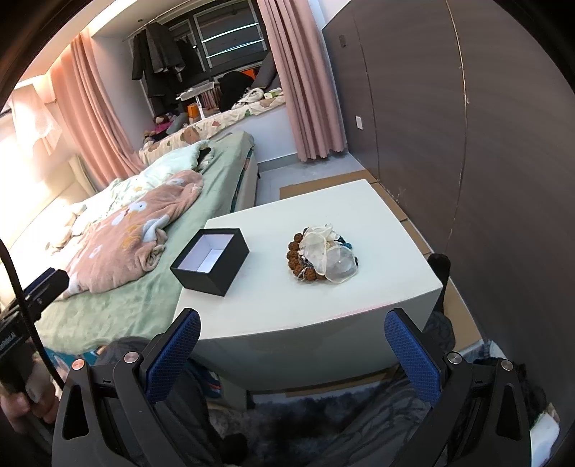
Of the point at (121, 161) and the white square desk near (359, 305), the more distant from the viewpoint is the point at (121, 161).
The actual distance between the point at (424, 375) and the white square desk near (359, 305) is close to 9.0 in.
Along the camera's viewing axis, the point at (151, 355) is 2.6 in out.
Measured from the camera, the closer of the point at (424, 375) and the point at (198, 256) is the point at (424, 375).
The distance separating the point at (431, 188) and the point at (121, 161) is roughly 95.7 in.
The point at (269, 197) sits 61.2 in from the camera.
Of the point at (431, 188) and the point at (171, 105), the camera is closer to the point at (431, 188).
The direct distance between the point at (269, 197) and the point at (198, 256) works out to 46.5 in.
